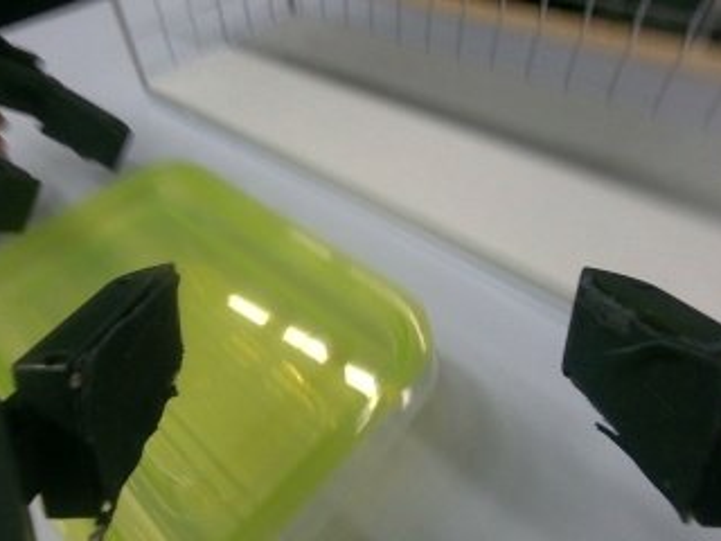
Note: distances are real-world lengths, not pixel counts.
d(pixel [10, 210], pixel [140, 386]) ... 112 millimeters
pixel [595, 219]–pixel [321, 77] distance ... 199 millimeters
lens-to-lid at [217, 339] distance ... 206 millimeters
